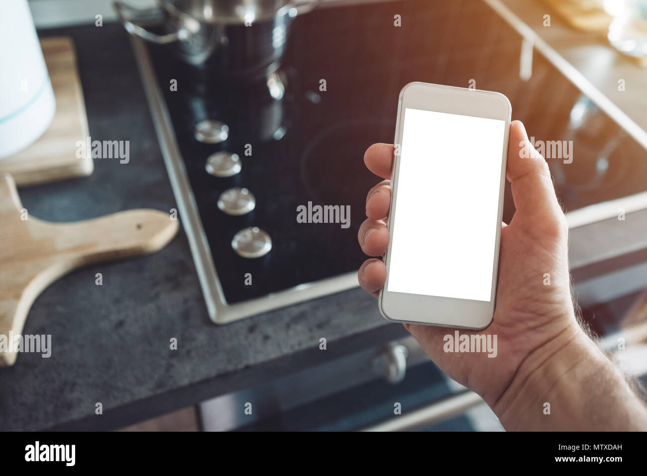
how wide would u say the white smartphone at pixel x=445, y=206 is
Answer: 0.064m.
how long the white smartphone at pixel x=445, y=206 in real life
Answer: 0.136m.
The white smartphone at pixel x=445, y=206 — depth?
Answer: 0.420m.
